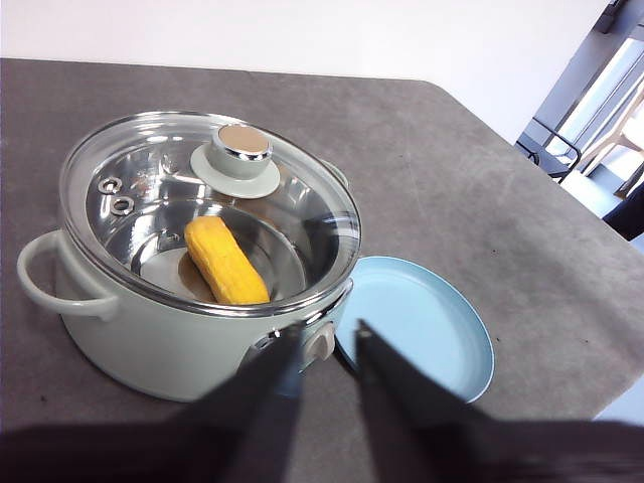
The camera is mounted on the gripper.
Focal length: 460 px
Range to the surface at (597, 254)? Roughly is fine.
It's about 32 inches away.
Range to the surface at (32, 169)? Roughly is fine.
It's about 21 inches away.
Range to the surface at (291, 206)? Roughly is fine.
It's about 19 inches away.
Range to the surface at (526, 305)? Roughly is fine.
It's about 25 inches away.
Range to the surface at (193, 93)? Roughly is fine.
It's about 30 inches away.
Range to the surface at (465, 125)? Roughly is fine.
It's about 42 inches away.
